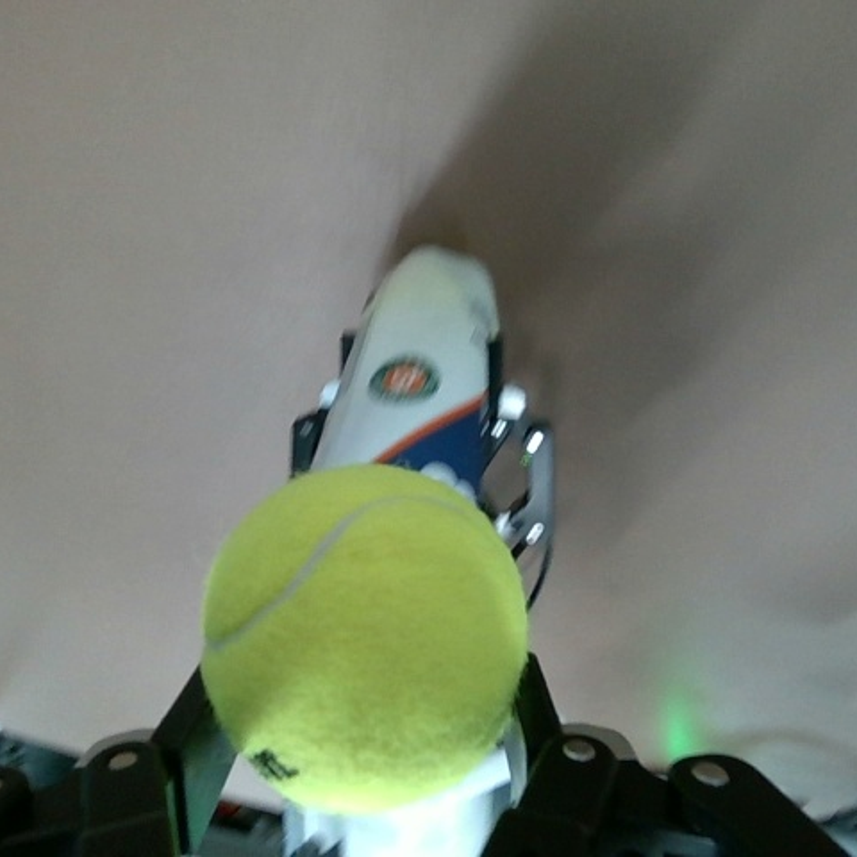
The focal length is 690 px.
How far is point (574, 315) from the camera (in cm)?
40.6
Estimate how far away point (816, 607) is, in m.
0.579
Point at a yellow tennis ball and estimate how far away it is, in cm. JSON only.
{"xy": [365, 659], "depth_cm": 12.2}
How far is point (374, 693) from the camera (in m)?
0.122
